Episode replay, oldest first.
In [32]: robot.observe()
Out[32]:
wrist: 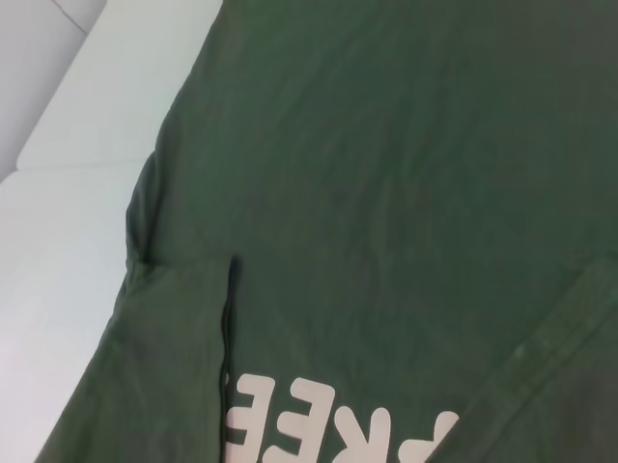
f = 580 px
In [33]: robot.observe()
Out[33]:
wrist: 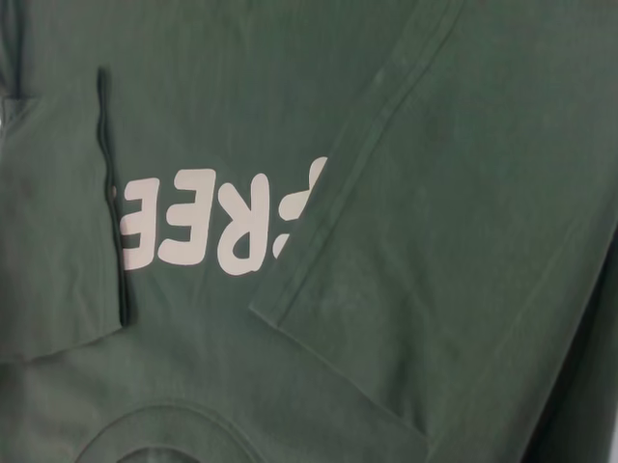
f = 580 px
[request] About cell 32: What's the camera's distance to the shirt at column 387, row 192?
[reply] 38 centimeters.
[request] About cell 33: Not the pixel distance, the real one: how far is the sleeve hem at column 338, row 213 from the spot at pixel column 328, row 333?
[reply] 5 centimeters.
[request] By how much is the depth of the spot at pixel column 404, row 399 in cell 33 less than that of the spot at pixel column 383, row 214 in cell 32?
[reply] 14 centimeters.
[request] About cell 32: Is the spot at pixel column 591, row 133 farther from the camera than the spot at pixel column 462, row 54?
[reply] No.
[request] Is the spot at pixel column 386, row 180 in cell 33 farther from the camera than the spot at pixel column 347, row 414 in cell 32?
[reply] No.
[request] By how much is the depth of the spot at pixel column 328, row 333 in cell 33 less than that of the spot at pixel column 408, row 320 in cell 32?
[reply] 7 centimeters.
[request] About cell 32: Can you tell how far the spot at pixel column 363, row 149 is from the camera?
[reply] 41 centimeters.
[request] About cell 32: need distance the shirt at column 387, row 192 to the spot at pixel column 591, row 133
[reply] 12 centimeters.
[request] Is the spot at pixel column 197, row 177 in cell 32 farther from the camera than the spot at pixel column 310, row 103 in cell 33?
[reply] Yes.
